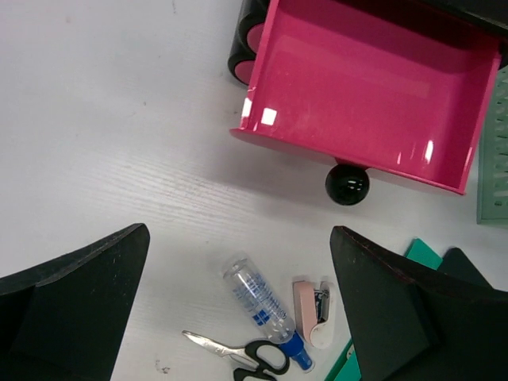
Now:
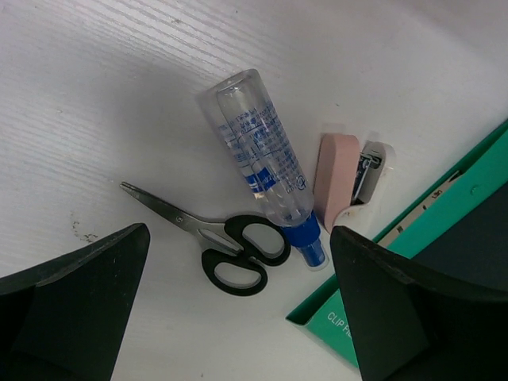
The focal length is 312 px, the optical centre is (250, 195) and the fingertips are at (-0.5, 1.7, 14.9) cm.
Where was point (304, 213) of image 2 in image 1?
[290, 332]
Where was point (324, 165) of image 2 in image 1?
[296, 301]
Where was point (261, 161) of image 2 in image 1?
[259, 306]
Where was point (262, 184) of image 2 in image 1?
[262, 320]
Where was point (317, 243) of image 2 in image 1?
[303, 351]
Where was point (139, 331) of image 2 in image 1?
out of view
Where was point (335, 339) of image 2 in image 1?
out of view
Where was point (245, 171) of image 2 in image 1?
[251, 313]
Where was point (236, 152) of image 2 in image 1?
[244, 303]
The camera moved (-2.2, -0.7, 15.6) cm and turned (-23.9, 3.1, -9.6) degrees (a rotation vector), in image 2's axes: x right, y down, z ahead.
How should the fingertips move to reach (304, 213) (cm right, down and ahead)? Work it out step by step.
In image 1: (290, 332)
Lens distortion: small
With the camera's turn undone = (290, 332) rotated by (23.9, -3.1, 9.6) degrees = (259, 197)
Parallax in x = 259 − 304 = -45 px
Pixels from centre = 259 − 250 = 9 px
Depth = (focal length × move right − pixels from centre × move ahead) / parallax = (312 × (-2.2) − 9 × 15.6) / (-45) = (-686.4 − 140.4) / (-45) = -826.8 / (-45) = 18.4 cm
Right of the camera = (x − centre x) × depth / focal length = (304 − 250) × 18.4 / 312 = 3.2 cm
Down from the camera = (y − centre y) × depth / focal length = (213 − 195) × 18.4 / 312 = 1.1 cm
From the fingertips = (right, down, depth) − fingertips = (3.2, 1.1, 18.4) − (-0.5, 1.7, 14.9) = (3.7, -0.6, 3.5) cm
Is that point where the fingertips would close? no
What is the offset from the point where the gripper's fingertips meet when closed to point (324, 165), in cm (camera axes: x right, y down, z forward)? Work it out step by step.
In image 1: (296, 301)
Lens distortion: small
With the camera's turn undone = (296, 301) rotated by (23.9, -3.1, 9.6) degrees = (270, 172)
Parallax in x = 270 − 324 = -54 px
Pixels from centre = 270 − 250 = 20 px
Depth = (focal length × move right − pixels from centre × move ahead) / parallax = (312 × (-2.2) − 20 × 15.6) / (-54) = (-686.4 − 312) / (-54) = -998.4 / (-54) = 18.5 cm
Right of the camera = (x − centre x) × depth / focal length = (324 − 250) × 18.5 / 312 = 4.4 cm
Down from the camera = (y − centre y) × depth / focal length = (165 − 195) × 18.5 / 312 = -1.8 cm
From the fingertips = (right, down, depth) − fingertips = (4.4, -1.8, 18.5) − (-0.5, 1.7, 14.9) = (4.9, -3.5, 3.6) cm
Is that point where the fingertips would close? no
